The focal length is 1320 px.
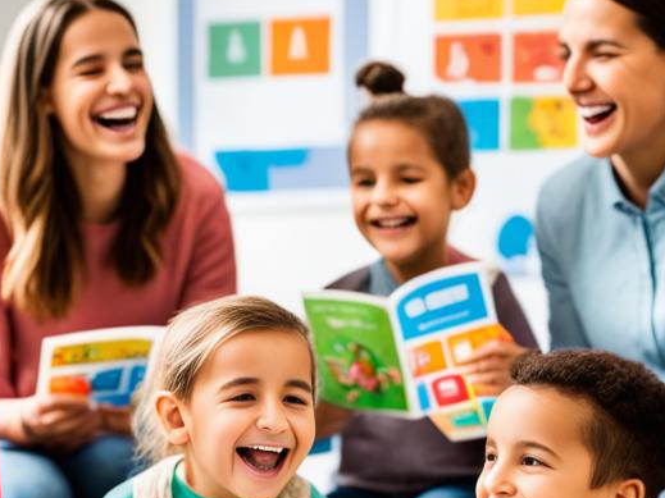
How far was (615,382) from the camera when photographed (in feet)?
4.78

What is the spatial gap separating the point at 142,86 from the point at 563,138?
1071 millimetres

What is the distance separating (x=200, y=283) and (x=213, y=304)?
578mm

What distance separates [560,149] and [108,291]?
3.83ft

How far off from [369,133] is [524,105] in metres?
0.83

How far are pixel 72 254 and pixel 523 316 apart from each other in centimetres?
74

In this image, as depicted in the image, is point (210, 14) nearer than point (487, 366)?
No

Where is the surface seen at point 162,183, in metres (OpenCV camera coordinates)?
(-0.29, -0.11, 2.22)

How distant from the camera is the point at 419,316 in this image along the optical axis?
183cm

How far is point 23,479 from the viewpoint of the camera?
1.89 metres

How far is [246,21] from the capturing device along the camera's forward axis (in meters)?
3.12

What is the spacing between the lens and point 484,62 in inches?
116

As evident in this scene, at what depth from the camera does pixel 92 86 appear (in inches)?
84.2

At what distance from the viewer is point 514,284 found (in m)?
2.92

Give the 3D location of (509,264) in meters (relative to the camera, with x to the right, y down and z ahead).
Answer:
(0.39, 0.03, 2.91)

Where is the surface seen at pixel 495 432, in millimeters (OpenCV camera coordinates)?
(181, 203, 1452)

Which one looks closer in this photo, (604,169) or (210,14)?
(604,169)

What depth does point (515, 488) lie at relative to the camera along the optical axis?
1412mm

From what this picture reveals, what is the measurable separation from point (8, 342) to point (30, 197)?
0.23 metres

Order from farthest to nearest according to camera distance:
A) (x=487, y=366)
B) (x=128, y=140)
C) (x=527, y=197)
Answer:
(x=527, y=197), (x=128, y=140), (x=487, y=366)

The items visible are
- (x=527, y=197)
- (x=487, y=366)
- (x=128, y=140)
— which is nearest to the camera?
(x=487, y=366)

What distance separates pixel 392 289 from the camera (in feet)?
7.11
